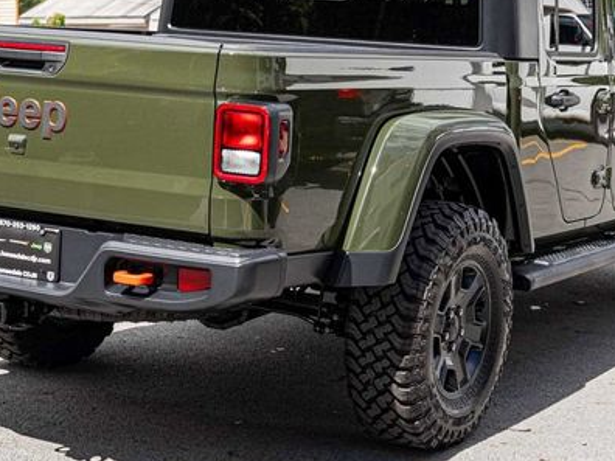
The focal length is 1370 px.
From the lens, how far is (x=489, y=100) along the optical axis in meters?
5.28

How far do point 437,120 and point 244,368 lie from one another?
191cm

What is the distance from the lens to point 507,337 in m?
5.25

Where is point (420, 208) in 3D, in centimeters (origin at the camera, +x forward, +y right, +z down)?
(494, 41, -8)

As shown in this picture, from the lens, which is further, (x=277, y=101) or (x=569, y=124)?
(x=569, y=124)

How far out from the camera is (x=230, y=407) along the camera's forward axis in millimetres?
5524

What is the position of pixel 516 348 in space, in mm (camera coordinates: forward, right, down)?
(6710, 1017, 574)

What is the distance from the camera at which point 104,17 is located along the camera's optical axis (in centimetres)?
6279

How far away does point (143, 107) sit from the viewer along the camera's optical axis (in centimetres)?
424

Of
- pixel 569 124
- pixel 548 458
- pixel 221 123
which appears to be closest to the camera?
pixel 221 123

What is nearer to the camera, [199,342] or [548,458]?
[548,458]

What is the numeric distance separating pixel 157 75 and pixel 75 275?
0.70 meters

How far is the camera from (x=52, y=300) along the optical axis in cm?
436

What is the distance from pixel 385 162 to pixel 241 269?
74 cm

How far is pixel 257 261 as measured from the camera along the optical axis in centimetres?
409

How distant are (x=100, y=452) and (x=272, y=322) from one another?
7.77ft

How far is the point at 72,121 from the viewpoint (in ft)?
14.3

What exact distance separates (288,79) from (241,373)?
2.24 m

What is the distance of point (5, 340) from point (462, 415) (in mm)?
2007

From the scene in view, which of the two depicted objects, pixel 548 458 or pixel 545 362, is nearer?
pixel 548 458

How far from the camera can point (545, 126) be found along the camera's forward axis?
5.73m

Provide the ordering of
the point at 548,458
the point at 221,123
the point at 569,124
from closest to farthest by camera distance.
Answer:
the point at 221,123 < the point at 548,458 < the point at 569,124

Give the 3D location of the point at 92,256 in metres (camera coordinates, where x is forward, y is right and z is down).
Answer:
(4.31, -0.68, 0.08)
